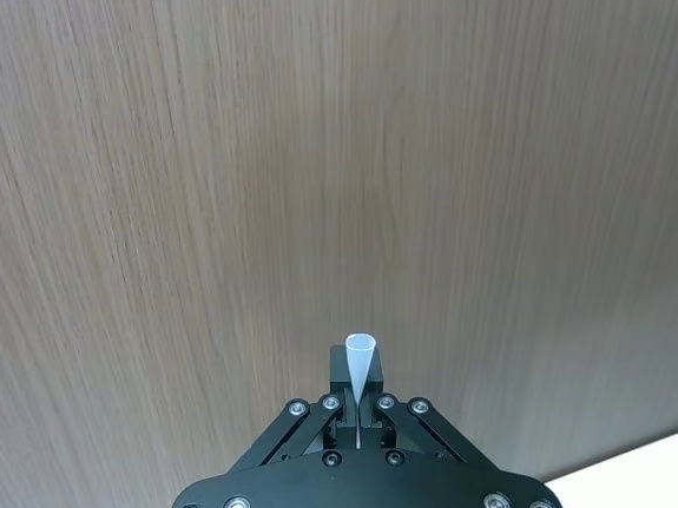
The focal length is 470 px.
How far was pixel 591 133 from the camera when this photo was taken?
0.311 meters

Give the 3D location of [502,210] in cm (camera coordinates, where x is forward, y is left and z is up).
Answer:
(31.3, -11.1, 2.9)

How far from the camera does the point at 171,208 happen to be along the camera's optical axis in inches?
9.44

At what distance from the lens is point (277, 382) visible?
30.9cm

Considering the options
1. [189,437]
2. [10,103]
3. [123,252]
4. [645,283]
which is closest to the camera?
[10,103]

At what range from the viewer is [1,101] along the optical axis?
0.648ft

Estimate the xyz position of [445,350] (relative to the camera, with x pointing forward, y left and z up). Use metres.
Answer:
(0.349, -0.080, -0.073)

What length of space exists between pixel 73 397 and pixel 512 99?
31.3cm

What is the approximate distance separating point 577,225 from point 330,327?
19.8 centimetres

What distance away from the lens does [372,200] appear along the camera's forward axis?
0.911 ft

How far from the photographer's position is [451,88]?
0.264m

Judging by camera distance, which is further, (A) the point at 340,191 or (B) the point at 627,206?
(B) the point at 627,206

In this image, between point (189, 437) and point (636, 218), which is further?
point (636, 218)

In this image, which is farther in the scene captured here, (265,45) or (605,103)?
(605,103)

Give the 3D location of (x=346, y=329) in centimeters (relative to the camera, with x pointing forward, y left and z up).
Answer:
(31.0, -0.5, -5.0)

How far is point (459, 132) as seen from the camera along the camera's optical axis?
0.278 meters

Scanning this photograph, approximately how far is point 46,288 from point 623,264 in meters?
0.410

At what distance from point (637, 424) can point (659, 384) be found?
5.5cm

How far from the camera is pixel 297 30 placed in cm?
22.4

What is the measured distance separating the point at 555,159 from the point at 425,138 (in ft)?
0.338

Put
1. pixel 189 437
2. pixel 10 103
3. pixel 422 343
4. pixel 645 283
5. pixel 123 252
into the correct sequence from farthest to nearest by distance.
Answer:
1. pixel 645 283
2. pixel 422 343
3. pixel 189 437
4. pixel 123 252
5. pixel 10 103

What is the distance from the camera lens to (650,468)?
1.608 ft

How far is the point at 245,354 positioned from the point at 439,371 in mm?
153
